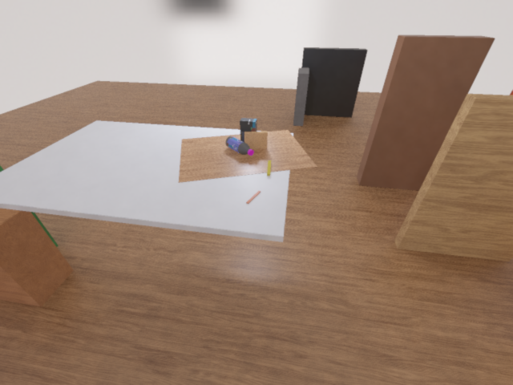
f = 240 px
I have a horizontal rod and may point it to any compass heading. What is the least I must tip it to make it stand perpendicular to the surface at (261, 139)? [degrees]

0 deg

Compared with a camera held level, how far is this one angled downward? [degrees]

37 deg

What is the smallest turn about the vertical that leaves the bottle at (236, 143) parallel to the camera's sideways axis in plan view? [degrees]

48 deg

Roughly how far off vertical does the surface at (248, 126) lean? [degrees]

0 deg

